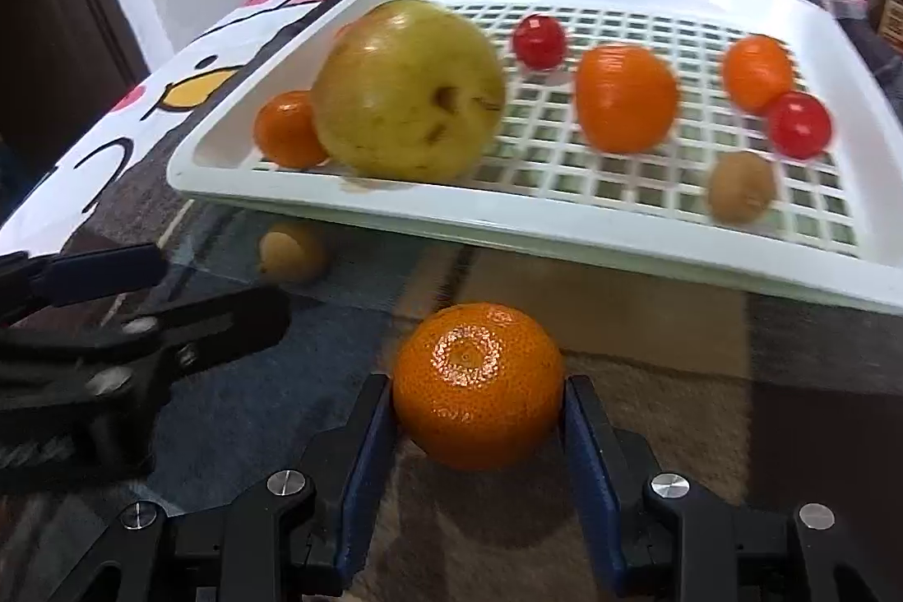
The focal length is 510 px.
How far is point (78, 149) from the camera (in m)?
0.328
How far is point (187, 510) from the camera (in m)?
0.127
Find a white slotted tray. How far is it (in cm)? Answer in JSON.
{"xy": [853, 230], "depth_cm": 15.4}
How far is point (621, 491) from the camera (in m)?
0.074
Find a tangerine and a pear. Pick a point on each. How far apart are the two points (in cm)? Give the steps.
Tangerine: pixel (478, 375), depth ≈ 10.5 cm
Pear: pixel (409, 85), depth ≈ 14.9 cm
Gap in the image plane ≈ 8.0 cm
Depth gap = 14.9 − 10.5 = 4.4 cm
Total distance = √(gap in the image plane² + depth gap²) = √(8.0² + 4.4²) = 9.1 cm
